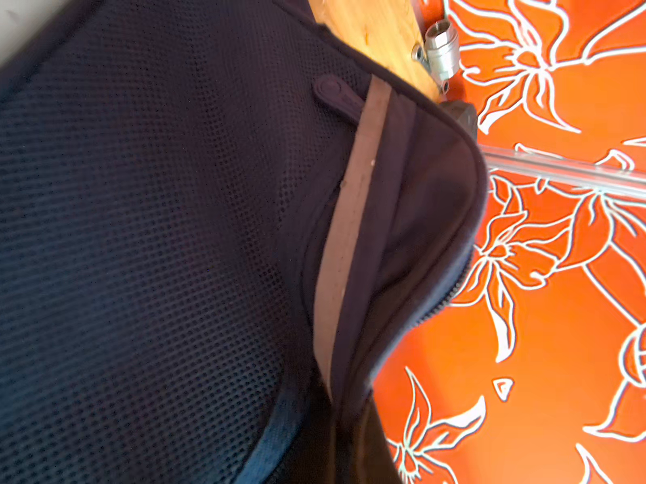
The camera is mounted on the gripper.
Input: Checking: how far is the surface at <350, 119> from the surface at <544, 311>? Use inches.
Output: From the surface at <350, 119> to the surface at <544, 311> it is 24.5 in.
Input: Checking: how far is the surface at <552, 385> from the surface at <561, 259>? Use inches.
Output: From the surface at <552, 385> to the surface at <561, 259> it is 8.9 in.
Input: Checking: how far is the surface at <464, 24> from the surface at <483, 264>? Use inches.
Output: From the surface at <464, 24> to the surface at <483, 264> it is 17.4 in.
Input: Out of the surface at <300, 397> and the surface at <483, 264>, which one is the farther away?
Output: Comparing how far the surface at <300, 397> and the surface at <483, 264> are from the camera, the farther is the surface at <483, 264>.
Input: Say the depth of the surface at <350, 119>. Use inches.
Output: The range from the camera to the surface at <350, 119> is 4.2 in.
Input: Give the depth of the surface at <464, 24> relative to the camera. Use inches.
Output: Relative to the camera, the surface at <464, 24> sits at a depth of 14.5 in.
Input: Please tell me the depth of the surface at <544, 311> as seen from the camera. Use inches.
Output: Looking through the camera, the surface at <544, 311> is about 20.3 in away.
